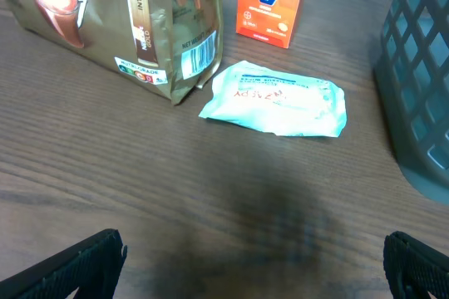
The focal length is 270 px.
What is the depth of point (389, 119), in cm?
26.4
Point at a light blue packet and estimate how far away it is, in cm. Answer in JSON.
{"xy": [285, 104], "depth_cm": 23.4}
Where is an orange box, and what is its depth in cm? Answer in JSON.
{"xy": [264, 16], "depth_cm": 30.2}
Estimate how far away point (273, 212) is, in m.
0.208
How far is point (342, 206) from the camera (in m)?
0.217
